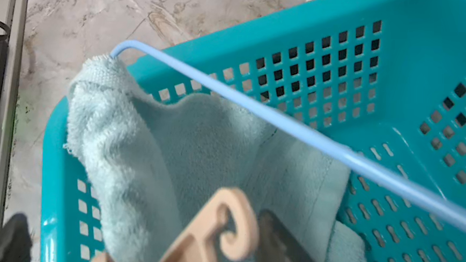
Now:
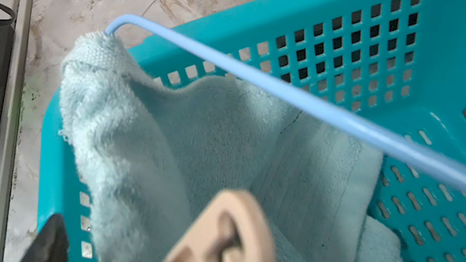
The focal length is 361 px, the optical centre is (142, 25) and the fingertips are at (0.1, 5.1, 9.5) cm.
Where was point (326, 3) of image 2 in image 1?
[300, 30]
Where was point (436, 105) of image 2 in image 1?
[397, 121]
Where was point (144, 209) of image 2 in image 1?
[146, 210]
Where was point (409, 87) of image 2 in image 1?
[374, 104]
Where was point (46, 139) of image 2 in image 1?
[48, 151]
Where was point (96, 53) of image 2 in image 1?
[103, 74]
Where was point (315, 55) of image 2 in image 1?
[290, 75]
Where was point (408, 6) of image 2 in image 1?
[371, 33]
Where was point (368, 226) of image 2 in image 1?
[336, 230]
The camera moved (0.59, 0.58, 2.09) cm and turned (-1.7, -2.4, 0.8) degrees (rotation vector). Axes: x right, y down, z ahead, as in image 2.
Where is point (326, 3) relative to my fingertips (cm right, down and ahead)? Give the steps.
Same point in image 1: (300, 30)
Lens distortion: small, but non-square pixels can throw off triangulation
Depth ~ 19.3 cm
Right of the camera = (x - centre x) * depth / focal length = (326 - 142) * 19.3 / 361 = 9.8 cm
Down from the camera = (y - centre y) * depth / focal length = (3 - 25) * 19.3 / 361 = -1.2 cm
From the fingertips = (right, down, depth) - fingertips = (9.8, -1.2, 19.3) - (0.1, 5.1, 9.5) = (9.7, -6.3, 9.8) cm
If I closed now, would that point be between the fingertips? no
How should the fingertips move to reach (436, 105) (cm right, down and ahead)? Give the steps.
Same point in image 1: (397, 121)
Lens distortion: small
Without the rotation = (397, 121) rotated by (1.7, 2.4, -0.8) degrees = (420, 109)
Disparity in x = 420 - 436 = -16 px
Pixels from centre = 420 - 142 = 278 px
Depth = (focal length * move right - pixels from centre * move ahead) / disparity = (361 * 0.59 - 278 * 2.09) / (-16) = (212.99 - 581.02) / (-16) = -368.03 / (-16) = 23.0 cm
Right of the camera ~ 18.8 cm
Down from the camera ~ 4.8 cm
From the fingertips = (right, down, depth) - fingertips = (18.8, 4.8, 23.0) - (0.1, 5.1, 9.5) = (18.7, -0.3, 13.5) cm
If I closed now, would that point be between the fingertips? no
